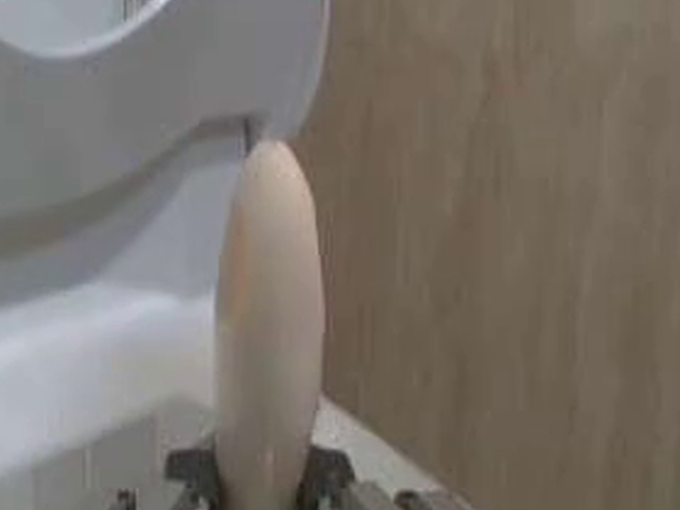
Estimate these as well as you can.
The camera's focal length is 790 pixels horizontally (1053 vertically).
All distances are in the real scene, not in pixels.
Q1. Give an estimate of the distance between the spot at column 219, row 66 and the spot at column 125, row 333.
A1. 0.123 metres.

Q2. Would you say the spot at column 598, row 380 is behind the spot at column 125, row 333, depth-wise, from the camera's view? Answer yes or no.
A2. Yes.

Q3. i need the depth for the spot at column 219, row 66
A3. 0.431 metres.

Q4. distance camera the spot at column 372, row 78
A4. 0.828 metres.

Q5. Out of the spot at column 93, row 316 and the spot at column 508, row 202, which is closer in?
A5. The spot at column 93, row 316.

Q6. Depth to the spot at column 261, row 355, please.
A6. 0.170 metres.

Q7. Please compute the straight-line distance between the spot at column 598, row 380 and the spot at column 93, row 316.
A7. 0.494 metres.

